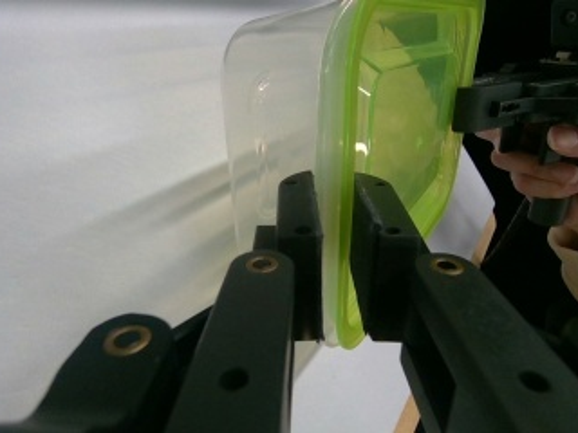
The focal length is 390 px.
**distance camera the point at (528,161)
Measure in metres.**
0.251

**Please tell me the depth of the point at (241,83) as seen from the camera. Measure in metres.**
0.175

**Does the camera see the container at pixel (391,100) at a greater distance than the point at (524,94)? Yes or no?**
no

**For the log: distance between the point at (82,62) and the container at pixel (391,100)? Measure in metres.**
0.136

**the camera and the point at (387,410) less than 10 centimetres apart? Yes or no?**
no

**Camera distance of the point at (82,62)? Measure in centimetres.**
16.9

